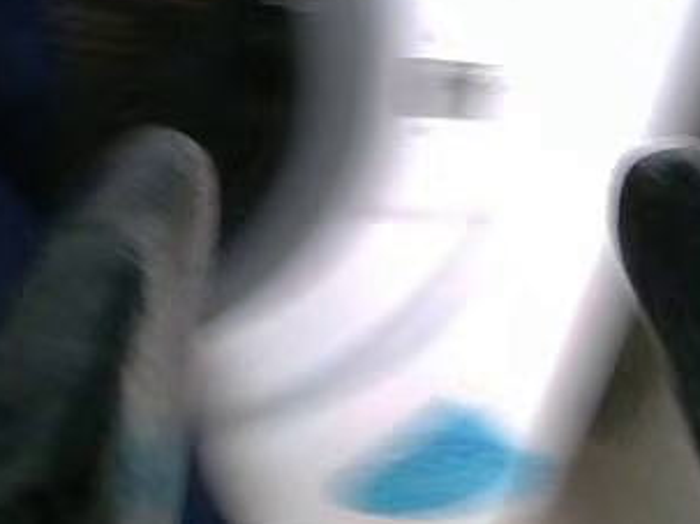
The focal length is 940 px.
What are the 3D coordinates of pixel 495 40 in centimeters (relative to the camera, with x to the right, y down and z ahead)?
(4.9, -7.6, 31.2)

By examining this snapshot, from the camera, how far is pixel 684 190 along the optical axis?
0.085 meters

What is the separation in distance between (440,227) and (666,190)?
0.940ft

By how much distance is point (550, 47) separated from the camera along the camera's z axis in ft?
1.025

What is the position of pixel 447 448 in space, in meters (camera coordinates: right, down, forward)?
(0.048, 0.093, 0.482)

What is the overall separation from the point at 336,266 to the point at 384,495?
0.176 meters

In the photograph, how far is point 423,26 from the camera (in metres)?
0.312

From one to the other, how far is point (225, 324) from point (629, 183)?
1.117 feet

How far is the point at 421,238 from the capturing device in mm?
381

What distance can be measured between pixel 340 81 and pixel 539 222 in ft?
0.327

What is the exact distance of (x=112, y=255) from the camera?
0.068 metres

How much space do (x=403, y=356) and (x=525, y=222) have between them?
0.310 feet

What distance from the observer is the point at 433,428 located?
0.470 m

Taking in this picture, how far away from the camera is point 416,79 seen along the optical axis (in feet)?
1.076

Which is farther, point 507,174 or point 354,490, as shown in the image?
point 354,490

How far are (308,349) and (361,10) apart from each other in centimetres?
17.4

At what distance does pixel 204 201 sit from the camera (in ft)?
0.305

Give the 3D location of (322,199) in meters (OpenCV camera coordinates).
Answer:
(-0.011, -0.026, 0.372)

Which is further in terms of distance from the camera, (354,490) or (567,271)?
(354,490)

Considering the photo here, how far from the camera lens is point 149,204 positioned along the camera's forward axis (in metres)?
0.076
